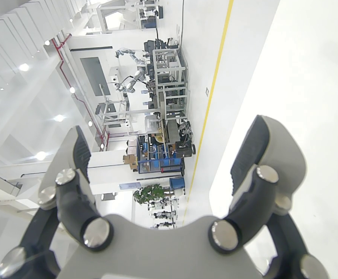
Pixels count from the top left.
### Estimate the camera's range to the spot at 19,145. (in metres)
4.524 m

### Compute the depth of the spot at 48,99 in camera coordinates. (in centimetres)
486.7 cm

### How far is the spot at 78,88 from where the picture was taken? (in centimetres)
584.5 cm

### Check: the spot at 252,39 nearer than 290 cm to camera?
yes

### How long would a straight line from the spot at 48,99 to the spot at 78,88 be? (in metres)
1.236 m

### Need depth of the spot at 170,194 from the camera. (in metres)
6.222 m

